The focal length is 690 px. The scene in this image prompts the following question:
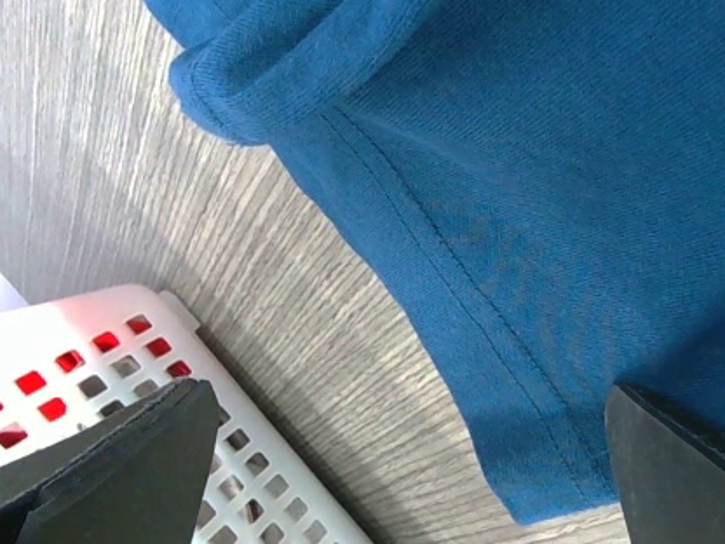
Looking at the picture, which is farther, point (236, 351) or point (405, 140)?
point (236, 351)

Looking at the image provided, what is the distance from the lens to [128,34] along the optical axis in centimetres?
19.7

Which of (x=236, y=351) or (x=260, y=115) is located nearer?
(x=260, y=115)

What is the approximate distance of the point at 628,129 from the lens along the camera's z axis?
11.1 centimetres

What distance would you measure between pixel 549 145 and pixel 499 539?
14.2 centimetres

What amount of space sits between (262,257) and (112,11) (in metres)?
0.078

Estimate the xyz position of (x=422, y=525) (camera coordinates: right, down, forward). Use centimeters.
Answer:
(2.1, 9.0, 23.8)

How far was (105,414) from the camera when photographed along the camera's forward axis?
0.712 feet

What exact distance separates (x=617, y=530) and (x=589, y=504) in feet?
0.062

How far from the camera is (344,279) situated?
0.629 feet

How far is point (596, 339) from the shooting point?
0.449ft

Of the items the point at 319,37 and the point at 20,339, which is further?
the point at 20,339

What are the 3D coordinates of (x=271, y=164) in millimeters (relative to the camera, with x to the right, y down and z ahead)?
(-24, -28, 186)

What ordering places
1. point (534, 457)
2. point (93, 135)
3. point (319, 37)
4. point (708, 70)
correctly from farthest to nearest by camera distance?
1. point (93, 135)
2. point (534, 457)
3. point (319, 37)
4. point (708, 70)

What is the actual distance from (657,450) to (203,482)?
0.090 m

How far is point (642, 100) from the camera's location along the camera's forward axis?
0.350 ft

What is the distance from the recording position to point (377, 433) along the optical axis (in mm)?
224

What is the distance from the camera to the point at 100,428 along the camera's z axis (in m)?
0.112

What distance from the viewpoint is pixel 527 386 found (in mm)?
155

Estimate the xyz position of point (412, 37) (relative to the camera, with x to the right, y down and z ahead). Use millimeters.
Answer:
(9, -39, 117)

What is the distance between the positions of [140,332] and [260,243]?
65mm

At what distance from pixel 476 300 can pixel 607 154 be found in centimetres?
4.9

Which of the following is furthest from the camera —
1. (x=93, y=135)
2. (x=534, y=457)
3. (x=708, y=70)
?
(x=93, y=135)
